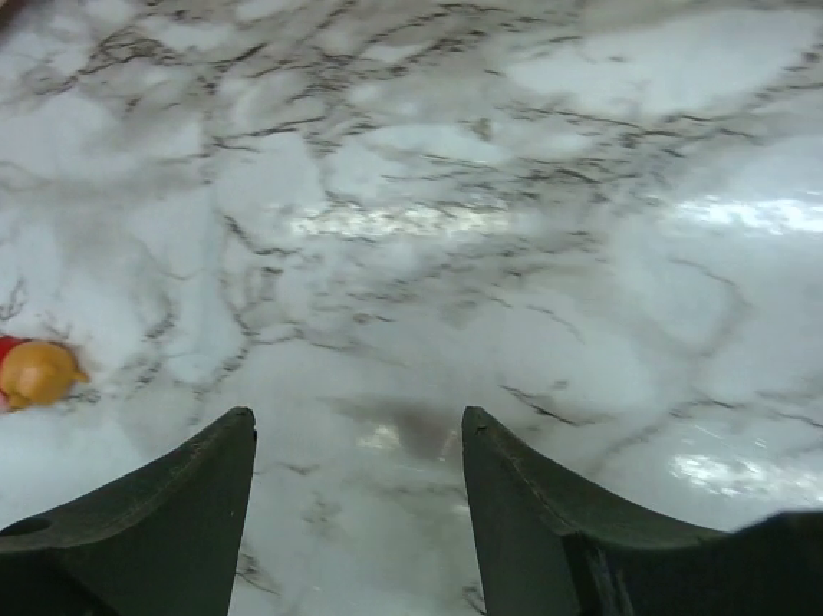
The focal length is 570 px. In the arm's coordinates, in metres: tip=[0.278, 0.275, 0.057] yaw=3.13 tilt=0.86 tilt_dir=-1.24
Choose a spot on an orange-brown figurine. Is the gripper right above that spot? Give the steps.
Orange-brown figurine: pixel (0, 374)
Spot straight below the gripper: (406, 397)
Gap right in the picture: about -0.156 m
Gap up in the picture: about 0.005 m
Picture right, in the arm's axes = (cos(yaw), sin(yaw)) = (cos(3.13), sin(3.13)) = (-1.000, 0.012)
Picture up, in the arm's axes = (-sin(yaw), cos(yaw)) = (-0.012, -1.000)
Move = gap right * picture right + gap up * picture up = -0.156 * (-1.000, 0.012) + 0.005 * (-0.012, -1.000) = (0.156, -0.007) m
Goal = tip + move = (0.278, 0.275) + (0.156, -0.007) = (0.434, 0.268) m
Distance to move = sqrt(0.156^2 + (-0.007)^2) = 0.156 m
Lined up (within 0.02 m)? 0.156 >= 0.02, so no
